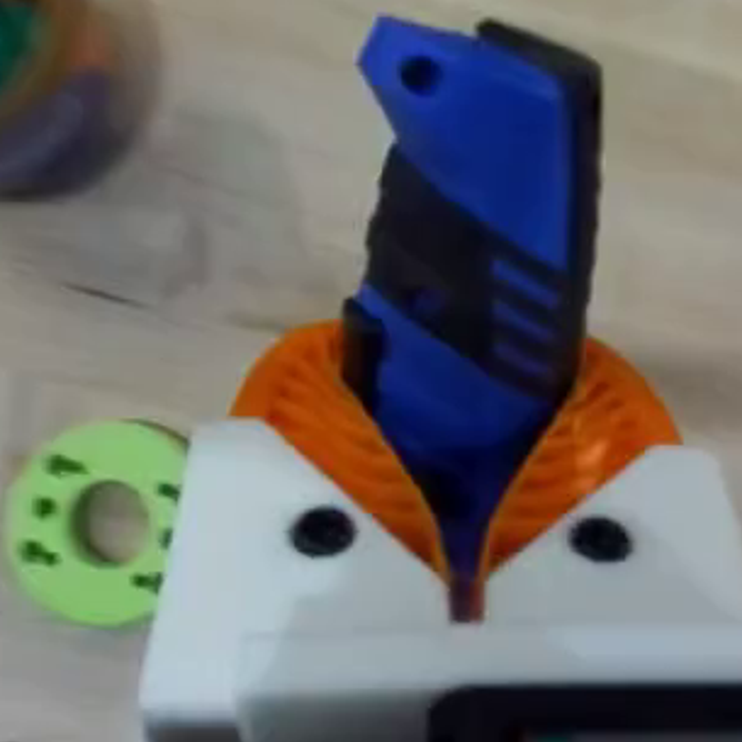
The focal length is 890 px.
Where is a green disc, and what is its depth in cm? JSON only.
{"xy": [98, 592], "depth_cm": 38.5}
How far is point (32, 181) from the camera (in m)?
0.428
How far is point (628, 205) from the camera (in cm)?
44.5
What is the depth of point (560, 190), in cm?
16.5
